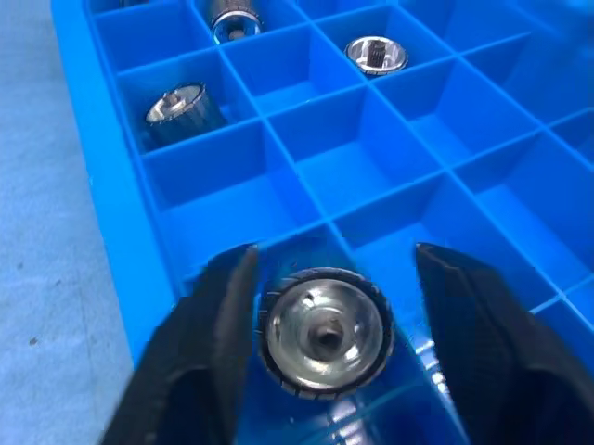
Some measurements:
distance from camera to the roller near <321, 330>?

That's 10.5 cm.

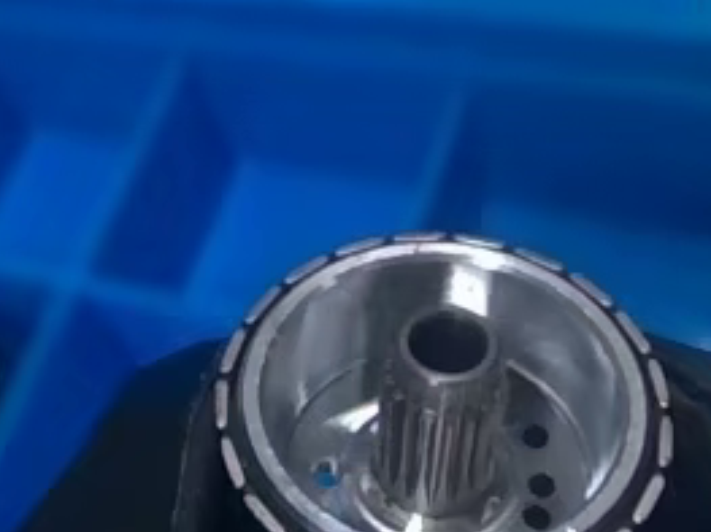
distance from camera to the spot at <431, 422>?

That's 8.1 cm.

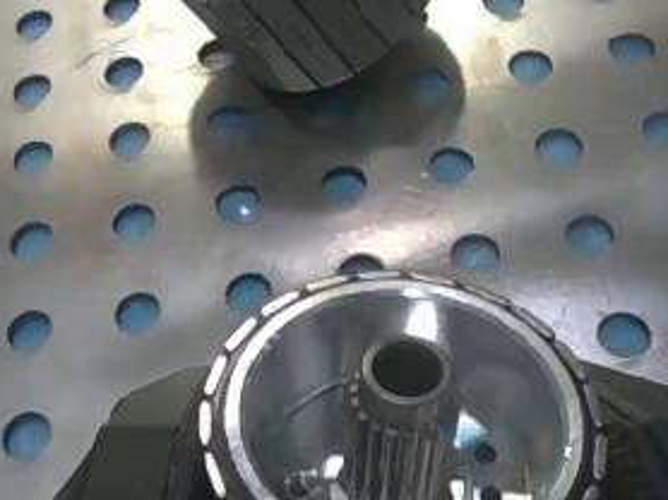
distance from camera to the metal roller near <402, 489>?

That's 8.4 cm.

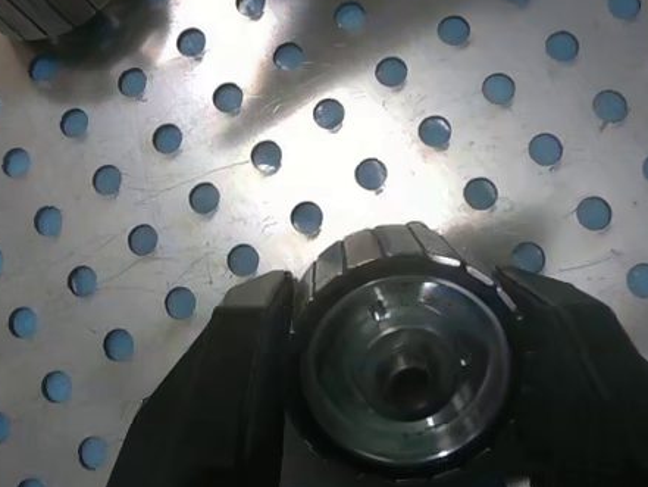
distance from camera to the roller near <404, 350>?

That's 8.6 cm.

